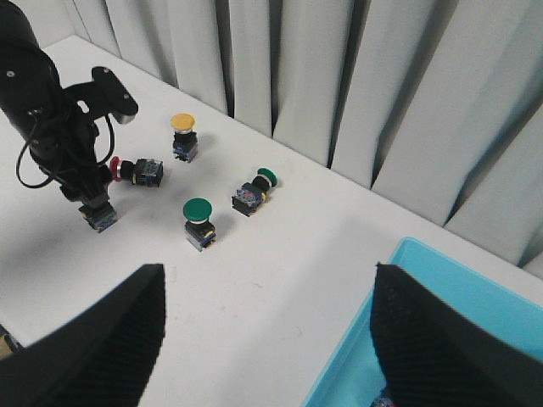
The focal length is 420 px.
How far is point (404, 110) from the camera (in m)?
0.566
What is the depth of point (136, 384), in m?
0.093
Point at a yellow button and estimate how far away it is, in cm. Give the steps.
Position in the image: (181, 122)
Edges: (170, 122), (194, 122)
Size in the image = 194 - 170 = 24 px
True size: about 3.7 cm
Depth = focal length * true size / size in the image = 420 * 3.7 / 24 = 64.8 cm
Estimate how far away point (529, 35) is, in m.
0.402
